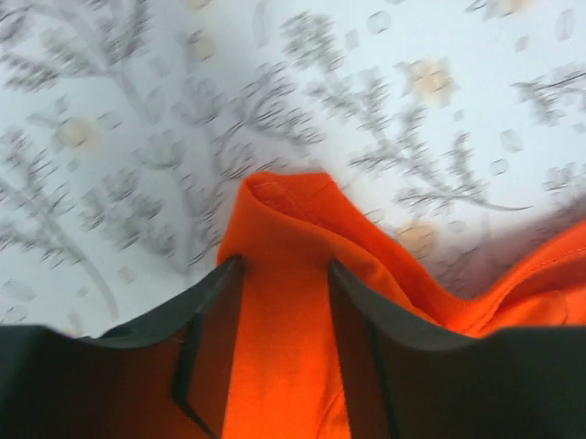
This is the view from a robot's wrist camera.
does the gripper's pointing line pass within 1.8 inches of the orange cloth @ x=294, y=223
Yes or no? Yes
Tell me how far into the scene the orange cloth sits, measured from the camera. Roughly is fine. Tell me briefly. 5 inches or so.
